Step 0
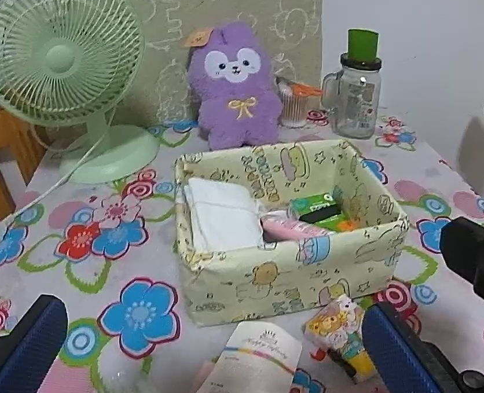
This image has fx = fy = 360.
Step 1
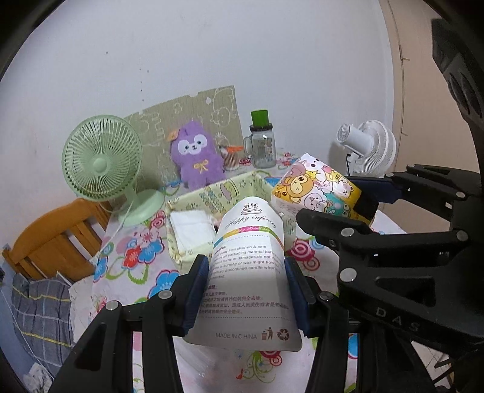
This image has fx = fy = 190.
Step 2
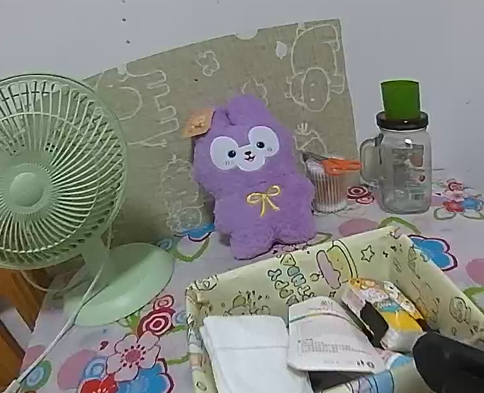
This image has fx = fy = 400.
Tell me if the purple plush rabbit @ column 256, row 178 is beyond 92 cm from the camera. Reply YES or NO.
NO
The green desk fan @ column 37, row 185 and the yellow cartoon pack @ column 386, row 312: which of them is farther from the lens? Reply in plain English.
Looks like the green desk fan.
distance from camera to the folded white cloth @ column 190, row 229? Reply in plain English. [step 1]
Roughly 28.4 cm.
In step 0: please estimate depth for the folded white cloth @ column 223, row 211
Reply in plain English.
31.3 cm.
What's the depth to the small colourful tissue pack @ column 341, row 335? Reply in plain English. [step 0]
Depth: 28.0 cm.
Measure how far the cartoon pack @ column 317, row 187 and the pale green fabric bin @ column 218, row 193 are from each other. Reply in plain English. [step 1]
Around 27.8 cm.
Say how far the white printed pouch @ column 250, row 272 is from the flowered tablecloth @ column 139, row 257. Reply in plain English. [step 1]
Best guess: 38.3 cm.
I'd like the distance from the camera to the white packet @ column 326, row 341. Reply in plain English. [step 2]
Maybe 26.2 cm.
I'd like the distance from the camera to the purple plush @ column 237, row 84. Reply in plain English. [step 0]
54.8 cm from the camera.
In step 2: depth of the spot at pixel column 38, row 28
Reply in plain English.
50.5 cm.
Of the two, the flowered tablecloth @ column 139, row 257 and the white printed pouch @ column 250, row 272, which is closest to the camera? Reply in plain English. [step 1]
Closer: the white printed pouch
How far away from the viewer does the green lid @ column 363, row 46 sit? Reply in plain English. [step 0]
About 52.6 cm from the camera.
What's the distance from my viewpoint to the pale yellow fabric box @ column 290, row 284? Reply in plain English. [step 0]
The depth is 28.9 cm.
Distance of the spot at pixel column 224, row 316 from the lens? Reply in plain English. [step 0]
About 30.7 cm.
